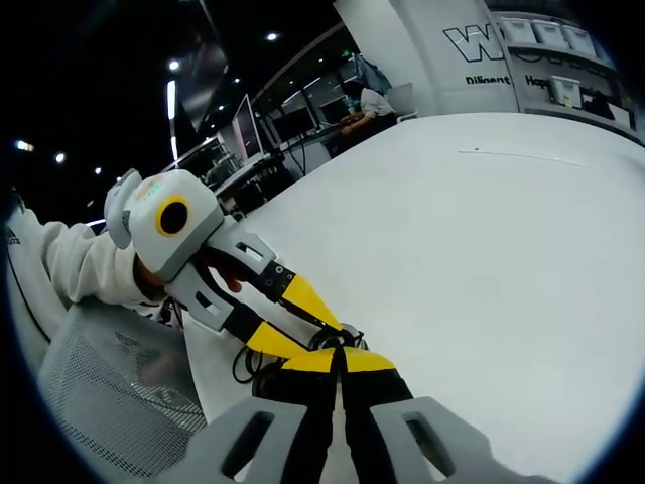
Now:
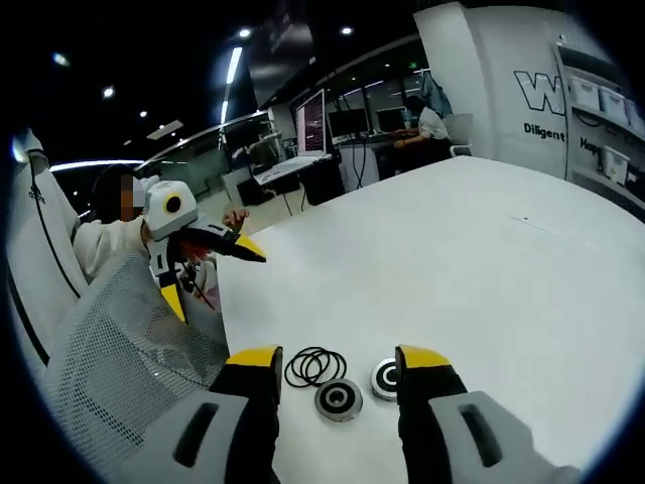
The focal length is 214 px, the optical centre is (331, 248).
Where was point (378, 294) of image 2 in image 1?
[319, 263]
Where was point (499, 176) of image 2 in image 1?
[445, 125]
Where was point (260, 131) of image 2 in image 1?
[213, 157]
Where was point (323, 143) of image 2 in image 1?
[258, 145]
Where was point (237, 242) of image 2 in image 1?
moved
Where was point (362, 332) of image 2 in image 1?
hidden
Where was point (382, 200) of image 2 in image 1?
[325, 179]
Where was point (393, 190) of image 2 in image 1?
[336, 167]
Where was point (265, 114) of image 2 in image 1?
[215, 139]
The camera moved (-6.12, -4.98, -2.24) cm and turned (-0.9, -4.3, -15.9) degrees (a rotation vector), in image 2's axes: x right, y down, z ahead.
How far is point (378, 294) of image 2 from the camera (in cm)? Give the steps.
Match in image 1: (319, 263)
Lens distortion: small
With the camera's turn undone = (319, 263) rotated by (0.9, 4.3, 15.9) degrees = (332, 258)
Disparity in x = 332 - 378 = -46 px
Pixels from centre = 332 - 331 = 1 px
Depth = (focal length * move right - pixels from centre * move ahead) / disparity = (214 * (-6.12) - 1 * (-2.24)) / (-46) = (-1309.68 - (-2.24)) / (-46) = -1307.44 / (-46) = 28.4 cm
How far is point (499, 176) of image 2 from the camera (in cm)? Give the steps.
Match in image 1: (445, 125)
Lens distortion: too large to triangulate
Depth: about 56.0 cm
